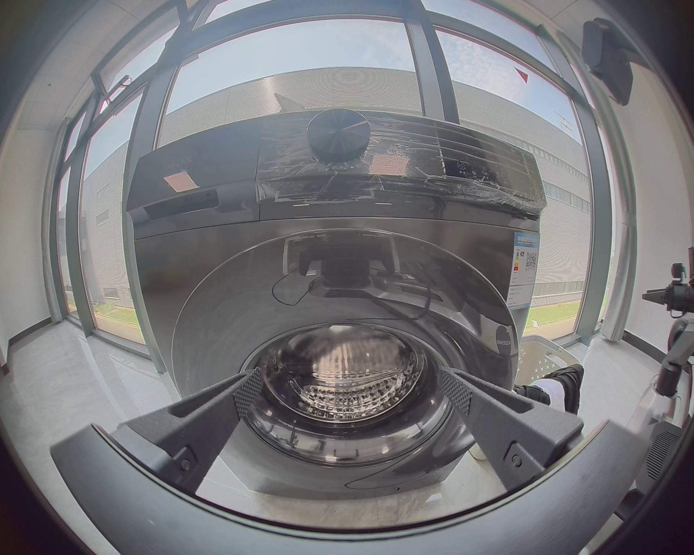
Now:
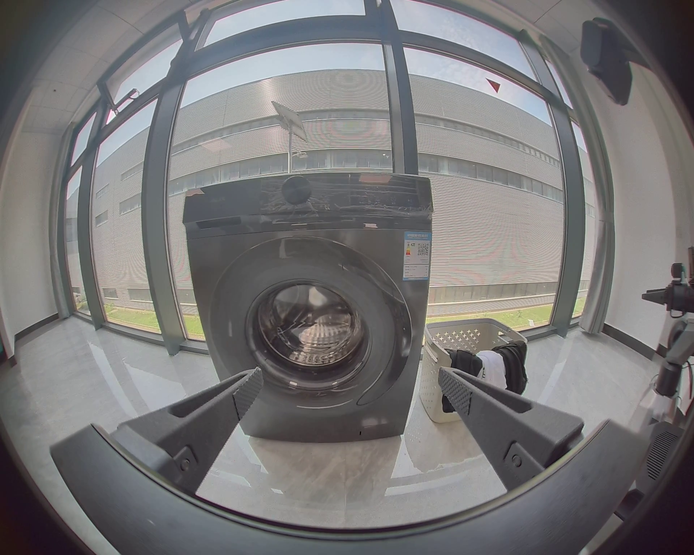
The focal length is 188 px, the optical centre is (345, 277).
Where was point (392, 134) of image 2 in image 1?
hidden
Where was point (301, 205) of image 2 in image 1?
[349, 163]
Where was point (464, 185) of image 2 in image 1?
hidden
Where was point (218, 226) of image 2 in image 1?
[182, 208]
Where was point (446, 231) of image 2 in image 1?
hidden
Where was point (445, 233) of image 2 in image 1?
hidden
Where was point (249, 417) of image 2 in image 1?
[255, 478]
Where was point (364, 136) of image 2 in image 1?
hidden
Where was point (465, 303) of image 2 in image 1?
hidden
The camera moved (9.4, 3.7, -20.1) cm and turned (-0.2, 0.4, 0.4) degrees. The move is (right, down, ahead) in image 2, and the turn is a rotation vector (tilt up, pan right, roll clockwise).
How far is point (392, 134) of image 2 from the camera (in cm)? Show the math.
In image 1: hidden, so can't triangulate
Depth by eye ≈ 81.5 cm
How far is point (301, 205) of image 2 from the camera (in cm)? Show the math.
In image 1: (349, 163)
Lens distortion: too large to triangulate
Depth by eye ≈ 36.6 cm
